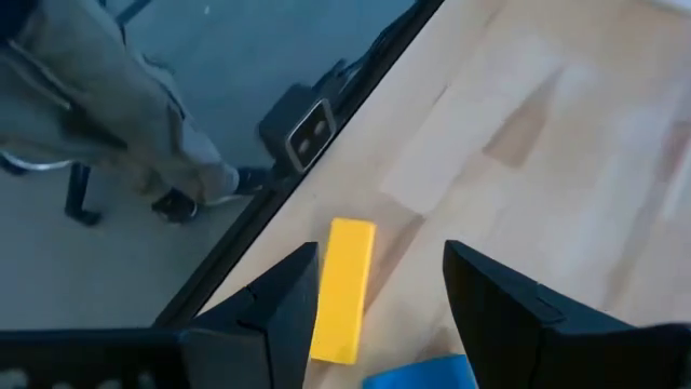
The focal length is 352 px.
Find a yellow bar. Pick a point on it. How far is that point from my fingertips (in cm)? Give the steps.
Where the fingertips would meet: at (385, 255), depth ≈ 10.9 cm
Yellow bar: at (341, 288), depth ≈ 22.4 cm
Ahead = object depth − fingertip depth = 22.4 − 10.9 = 11.5 cm
Right of the fingertips ≈ -1.7 cm
Down from the fingertips ≈ 4.1 cm
Straight-line distance = √(ahead² + right² + down²) = √(11.5² + (-1.7)² + 4.1²) = 12.3 cm
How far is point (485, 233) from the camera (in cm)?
24.4
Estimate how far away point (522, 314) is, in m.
0.065
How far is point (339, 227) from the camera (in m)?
0.238
